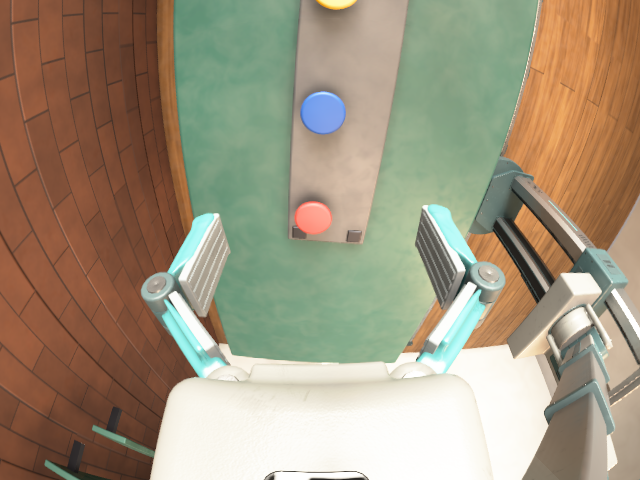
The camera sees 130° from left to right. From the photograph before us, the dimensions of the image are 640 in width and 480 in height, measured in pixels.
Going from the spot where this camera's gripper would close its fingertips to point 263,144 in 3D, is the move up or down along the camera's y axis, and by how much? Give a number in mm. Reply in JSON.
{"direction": "up", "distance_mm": 128}

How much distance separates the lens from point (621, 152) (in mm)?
1135

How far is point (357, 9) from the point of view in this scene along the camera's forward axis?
0.832ft

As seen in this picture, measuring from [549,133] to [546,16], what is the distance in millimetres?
675

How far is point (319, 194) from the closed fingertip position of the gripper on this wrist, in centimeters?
28.9

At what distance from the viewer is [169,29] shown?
2.954 feet

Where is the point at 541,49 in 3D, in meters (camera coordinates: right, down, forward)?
(1.121, -0.964, 0.879)

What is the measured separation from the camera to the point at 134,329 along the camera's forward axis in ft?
3.496

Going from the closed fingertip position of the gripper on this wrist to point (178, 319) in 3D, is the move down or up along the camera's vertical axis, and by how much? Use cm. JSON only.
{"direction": "down", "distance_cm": 3.2}

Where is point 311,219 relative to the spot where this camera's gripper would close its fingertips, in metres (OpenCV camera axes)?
(-0.013, -0.025, 0.285)

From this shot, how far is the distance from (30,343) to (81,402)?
334mm

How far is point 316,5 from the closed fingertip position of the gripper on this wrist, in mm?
293

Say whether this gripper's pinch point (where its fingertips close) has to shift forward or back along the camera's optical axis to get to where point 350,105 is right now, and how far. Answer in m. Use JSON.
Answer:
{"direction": "forward", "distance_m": 0.197}

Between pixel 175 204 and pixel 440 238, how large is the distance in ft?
5.387

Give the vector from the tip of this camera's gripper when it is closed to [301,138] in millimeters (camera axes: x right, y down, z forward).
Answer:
(-25, -131, 227)

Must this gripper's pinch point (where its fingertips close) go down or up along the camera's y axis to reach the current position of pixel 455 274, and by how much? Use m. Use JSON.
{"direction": "down", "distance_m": 0.018}

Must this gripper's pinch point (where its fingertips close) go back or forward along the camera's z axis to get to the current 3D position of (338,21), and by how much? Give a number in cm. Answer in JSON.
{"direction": "forward", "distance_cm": 12.8}

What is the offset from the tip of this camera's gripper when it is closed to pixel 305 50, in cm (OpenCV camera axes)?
(-1.8, -22.3, 15.2)

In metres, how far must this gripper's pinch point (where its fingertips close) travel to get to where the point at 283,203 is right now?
0.312

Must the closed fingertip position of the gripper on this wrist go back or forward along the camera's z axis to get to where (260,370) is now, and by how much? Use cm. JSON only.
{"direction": "back", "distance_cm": 7.6}
